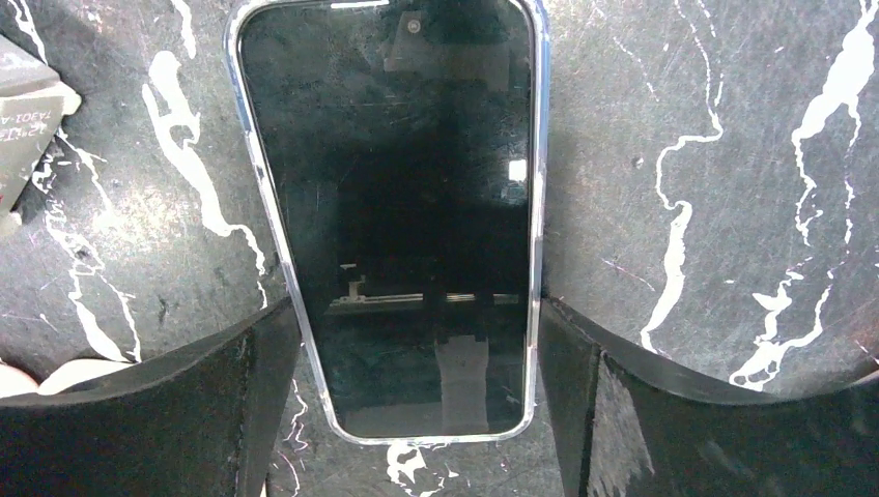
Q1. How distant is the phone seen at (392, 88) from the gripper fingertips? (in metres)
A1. approx. 0.070 m

